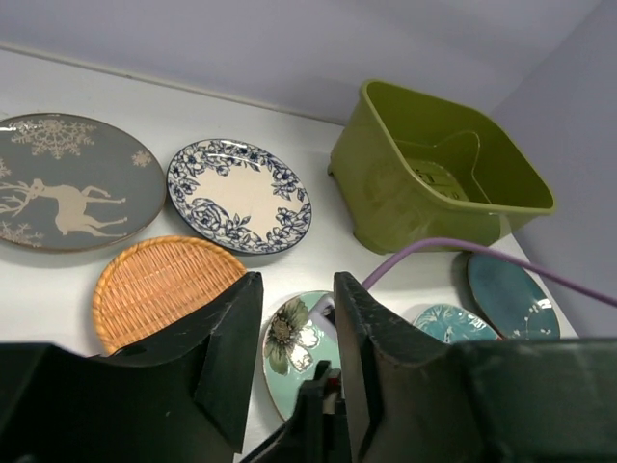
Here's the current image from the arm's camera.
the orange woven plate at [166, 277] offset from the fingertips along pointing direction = 15.2 centimetres.
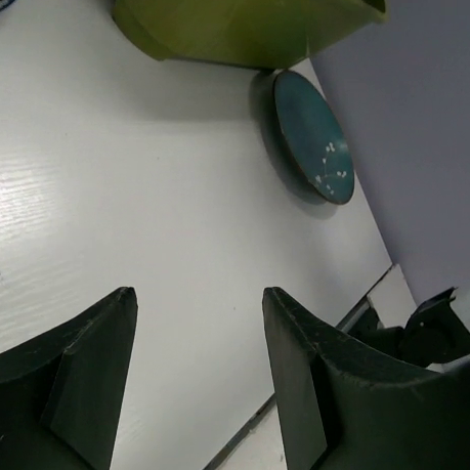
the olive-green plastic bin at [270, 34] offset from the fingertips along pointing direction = 37.4 centimetres.
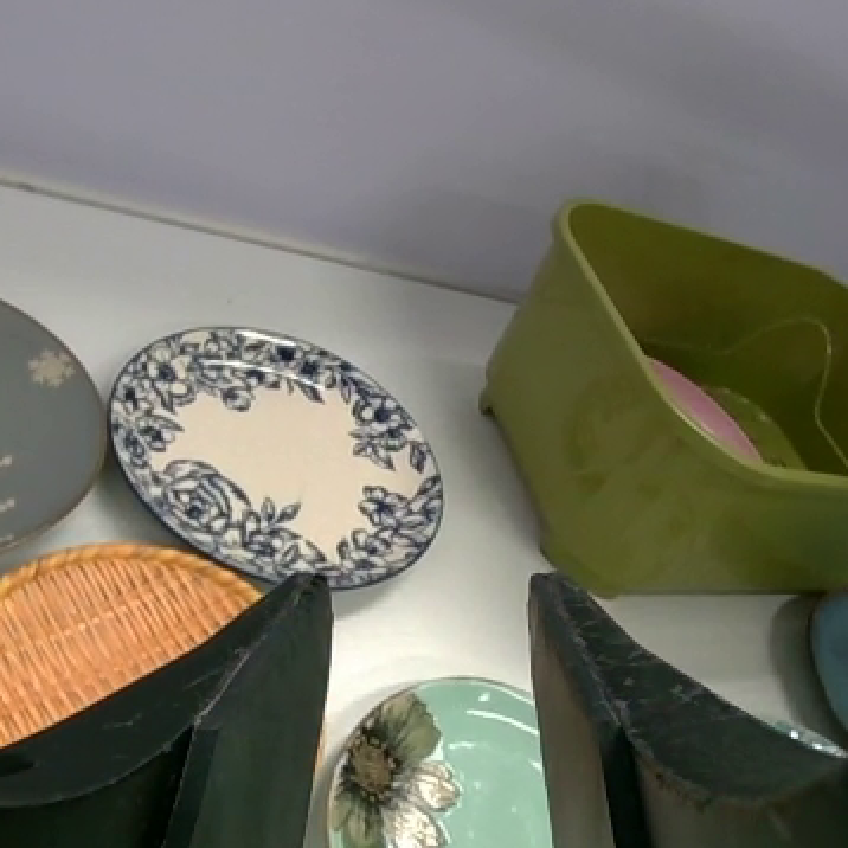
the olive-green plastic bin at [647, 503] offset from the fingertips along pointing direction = 27.7 centimetres.
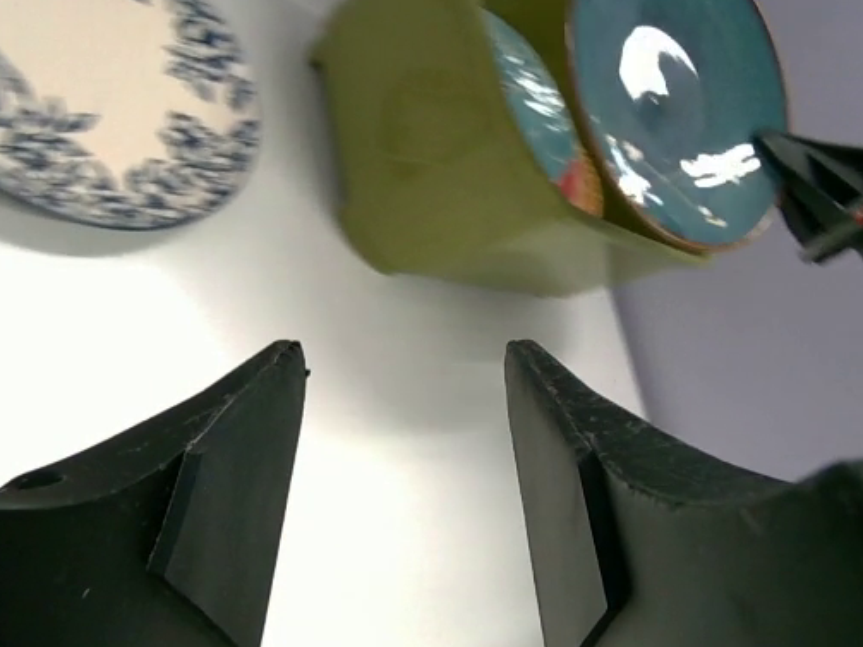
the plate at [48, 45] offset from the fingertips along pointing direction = 23.7 centimetres.
